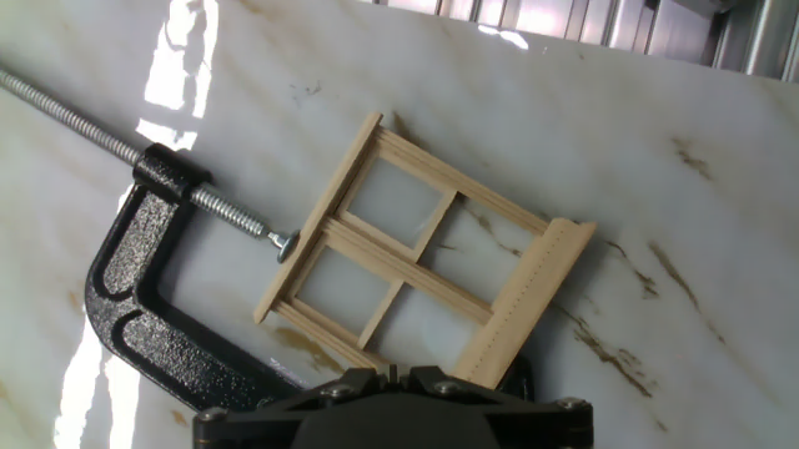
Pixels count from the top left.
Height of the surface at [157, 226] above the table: 15 millimeters
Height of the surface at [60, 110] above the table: 16 millimeters
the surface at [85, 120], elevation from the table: 16 millimeters
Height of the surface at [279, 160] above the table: 0 millimeters
